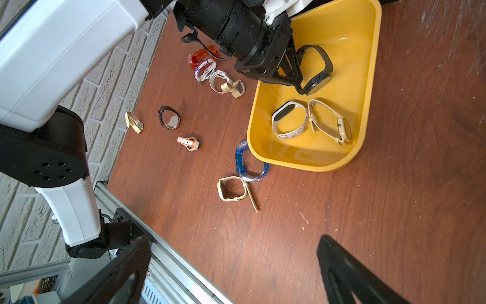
Is the cream watch at (331, 123) lost if only the left half of the frame is kept?
(a) yes
(b) no
Answer: a
Seen from the wrist camera, if a straight sideways move brings the gripper against the cream watch at (331, 123), which side of the cream watch at (331, 123), left or right, gets touched?
(a) right
(b) left
Answer: b
Cropping in from just one edge, from which edge, top or bottom, would the black watch at (315, 66) survive longer than the white-banded watch at (289, 119)?
(a) top
(b) bottom
Answer: b
Would the part of the yellow storage box at (350, 66) be in the half of this photo touching the neighbouring image if the neighbour went on the right?
(a) no
(b) yes
Answer: b
To close up the packing gap between the gripper and the white-banded watch at (289, 119), which direction should the white-banded watch at (289, 119) be pushed, as seen from the camera, right or left?
(a) left
(b) right
Answer: a
